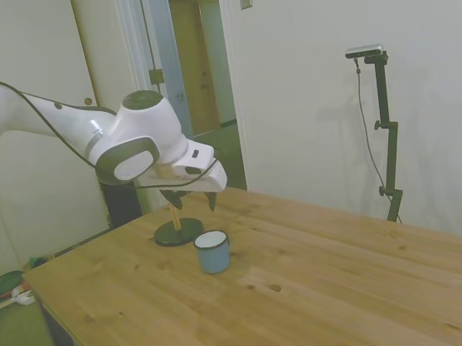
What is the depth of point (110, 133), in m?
0.553
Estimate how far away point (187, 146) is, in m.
0.657
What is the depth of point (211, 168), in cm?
67.6
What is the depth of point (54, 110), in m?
0.555
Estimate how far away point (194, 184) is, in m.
0.715
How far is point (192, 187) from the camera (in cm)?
72.3
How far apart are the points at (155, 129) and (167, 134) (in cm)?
2.5
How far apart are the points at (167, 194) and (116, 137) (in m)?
0.261
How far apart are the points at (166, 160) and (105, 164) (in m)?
0.118
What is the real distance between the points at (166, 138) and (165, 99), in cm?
7.3
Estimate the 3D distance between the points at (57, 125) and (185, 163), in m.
0.232
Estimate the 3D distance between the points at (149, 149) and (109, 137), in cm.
6.7
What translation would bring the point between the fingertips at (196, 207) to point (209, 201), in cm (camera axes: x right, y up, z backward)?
3.9, 2.5, 5.1
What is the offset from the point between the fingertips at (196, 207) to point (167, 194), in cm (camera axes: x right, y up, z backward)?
-6.3, 4.0, 4.4
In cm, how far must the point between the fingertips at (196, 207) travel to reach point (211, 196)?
9.1
